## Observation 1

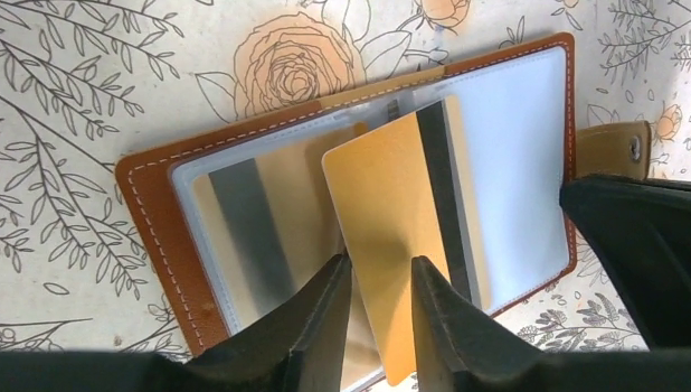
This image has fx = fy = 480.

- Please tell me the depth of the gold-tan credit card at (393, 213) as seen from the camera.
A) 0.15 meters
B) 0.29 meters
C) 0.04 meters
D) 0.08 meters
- A
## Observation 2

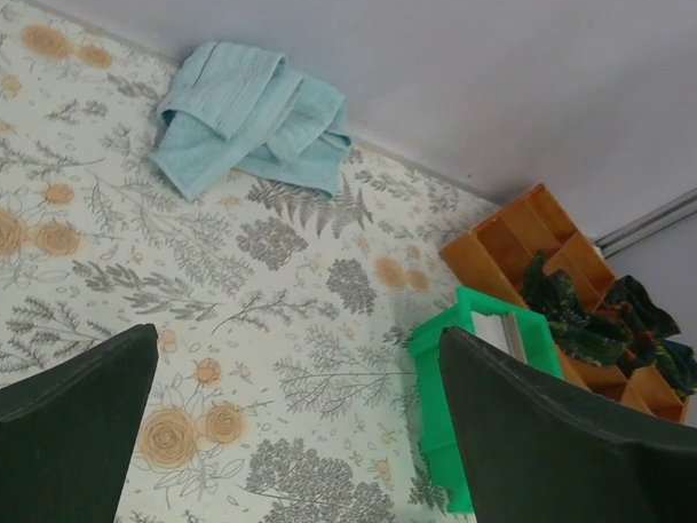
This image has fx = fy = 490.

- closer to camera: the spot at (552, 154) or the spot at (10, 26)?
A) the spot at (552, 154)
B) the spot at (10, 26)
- B
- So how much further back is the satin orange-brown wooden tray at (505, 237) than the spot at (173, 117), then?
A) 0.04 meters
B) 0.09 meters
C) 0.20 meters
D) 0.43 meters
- C
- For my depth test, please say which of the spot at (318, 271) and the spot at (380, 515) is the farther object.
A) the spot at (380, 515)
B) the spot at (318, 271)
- B
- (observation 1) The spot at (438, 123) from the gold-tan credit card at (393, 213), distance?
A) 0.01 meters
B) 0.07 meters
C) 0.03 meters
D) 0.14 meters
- C
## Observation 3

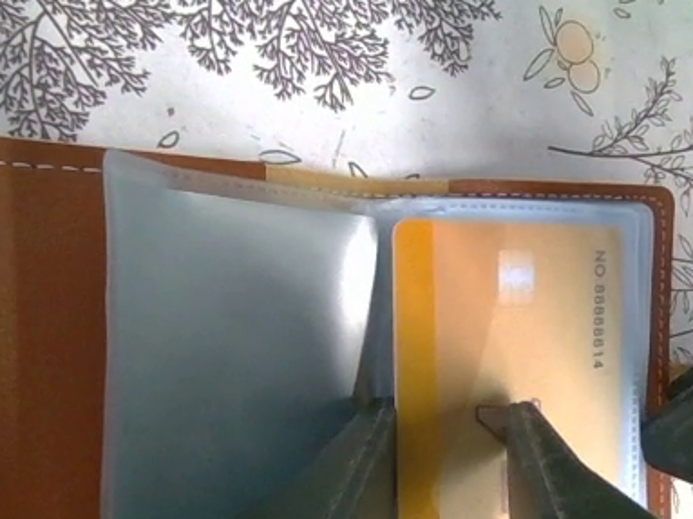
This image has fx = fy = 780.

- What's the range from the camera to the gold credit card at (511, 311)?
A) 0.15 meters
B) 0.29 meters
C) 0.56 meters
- A
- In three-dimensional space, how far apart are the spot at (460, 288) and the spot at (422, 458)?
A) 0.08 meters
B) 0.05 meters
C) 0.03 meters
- C
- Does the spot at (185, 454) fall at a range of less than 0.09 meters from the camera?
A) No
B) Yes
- A
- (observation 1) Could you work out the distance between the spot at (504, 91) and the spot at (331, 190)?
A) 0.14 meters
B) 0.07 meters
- B
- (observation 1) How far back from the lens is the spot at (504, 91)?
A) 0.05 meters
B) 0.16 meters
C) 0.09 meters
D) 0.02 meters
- B
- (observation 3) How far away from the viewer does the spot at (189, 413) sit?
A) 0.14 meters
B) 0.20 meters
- A
